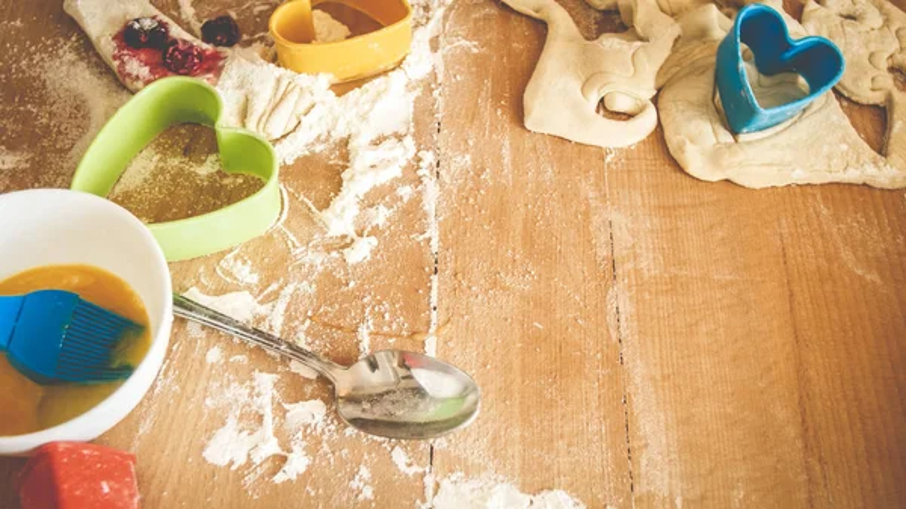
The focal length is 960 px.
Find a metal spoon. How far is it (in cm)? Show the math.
Pixel: (370, 382)
Edges: (174, 310), (473, 419)
Apparent size = √((473 − 174)² + (419 − 310)²) = 318 px
Real size ≈ 15.1 cm
Distance from the camera = focal length × real size / apparent size = 960 × 15.1 / 318 = 45.6 cm
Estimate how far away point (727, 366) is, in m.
0.483
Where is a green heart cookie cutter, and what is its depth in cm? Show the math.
Pixel: (233, 160)
Edges: (114, 115), (271, 225)
Apparent size = √((271 − 114)² + (225 − 115)²) = 192 px
Real size ≈ 10.0 cm
Distance from the camera = focal length × real size / apparent size = 960 × 10.0 / 192 = 50.0 cm
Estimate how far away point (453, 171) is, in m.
0.531
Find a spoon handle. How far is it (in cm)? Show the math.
Pixel: (252, 336)
Edges: (174, 301), (342, 369)
Apparent size = √((342 − 174)² + (369 − 301)²) = 181 px
Real size ≈ 8.7 cm
Distance from the camera = focal length × real size / apparent size = 960 × 8.7 / 181 = 46.1 cm
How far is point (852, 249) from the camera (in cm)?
52.2
